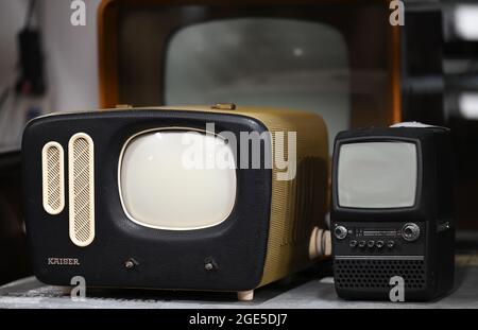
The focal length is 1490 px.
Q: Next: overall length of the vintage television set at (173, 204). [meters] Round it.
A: roughly 0.4 meters
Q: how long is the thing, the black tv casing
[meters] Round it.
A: roughly 0.2 meters
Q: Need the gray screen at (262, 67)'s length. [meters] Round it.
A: roughly 0.3 meters
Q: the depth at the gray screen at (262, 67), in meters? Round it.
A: roughly 2.4 meters
